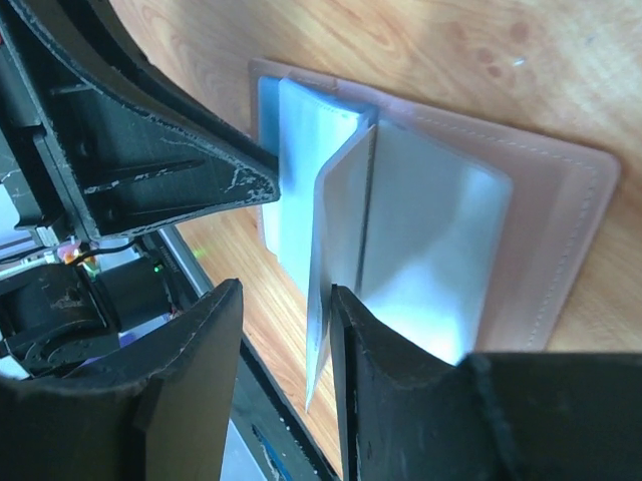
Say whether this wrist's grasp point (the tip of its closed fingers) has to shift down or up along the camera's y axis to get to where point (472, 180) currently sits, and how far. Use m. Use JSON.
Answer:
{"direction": "up", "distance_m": 0.035}

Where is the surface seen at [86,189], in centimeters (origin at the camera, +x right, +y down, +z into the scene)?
(-9.4, -2.0, 16.7)

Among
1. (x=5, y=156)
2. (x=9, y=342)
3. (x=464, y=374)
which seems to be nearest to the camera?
(x=464, y=374)

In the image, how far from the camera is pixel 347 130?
0.155 m

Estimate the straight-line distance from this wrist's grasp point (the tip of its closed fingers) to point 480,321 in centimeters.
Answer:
7.0

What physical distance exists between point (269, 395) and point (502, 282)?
0.261 m

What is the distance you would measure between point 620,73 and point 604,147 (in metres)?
0.017

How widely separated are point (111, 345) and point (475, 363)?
0.405 m

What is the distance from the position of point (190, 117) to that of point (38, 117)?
5.9 cm

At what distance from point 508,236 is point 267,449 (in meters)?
0.335

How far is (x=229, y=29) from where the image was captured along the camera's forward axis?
0.698 feet

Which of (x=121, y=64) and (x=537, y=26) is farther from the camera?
(x=121, y=64)

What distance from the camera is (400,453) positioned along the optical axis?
0.058 meters

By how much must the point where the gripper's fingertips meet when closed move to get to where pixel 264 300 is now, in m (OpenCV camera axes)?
(-0.026, 0.023, 0.144)

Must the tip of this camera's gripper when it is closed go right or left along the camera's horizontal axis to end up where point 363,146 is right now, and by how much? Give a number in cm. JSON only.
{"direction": "right", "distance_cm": 2.7}

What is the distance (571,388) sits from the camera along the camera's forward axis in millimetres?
33

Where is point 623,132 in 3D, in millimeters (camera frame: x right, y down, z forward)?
(72, -26, 104)

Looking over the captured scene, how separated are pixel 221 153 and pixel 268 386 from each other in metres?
0.240

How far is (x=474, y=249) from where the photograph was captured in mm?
138

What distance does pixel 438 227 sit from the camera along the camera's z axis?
5.77 inches

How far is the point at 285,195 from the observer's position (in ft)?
0.669

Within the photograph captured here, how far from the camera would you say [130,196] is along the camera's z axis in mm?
184

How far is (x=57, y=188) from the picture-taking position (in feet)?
0.542

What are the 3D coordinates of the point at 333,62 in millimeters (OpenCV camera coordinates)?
(5, -70, 168)

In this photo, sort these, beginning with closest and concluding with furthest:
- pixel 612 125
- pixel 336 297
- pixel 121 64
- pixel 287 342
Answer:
pixel 612 125 → pixel 336 297 → pixel 121 64 → pixel 287 342

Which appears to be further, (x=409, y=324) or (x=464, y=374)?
(x=409, y=324)

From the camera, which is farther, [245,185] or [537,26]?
[245,185]
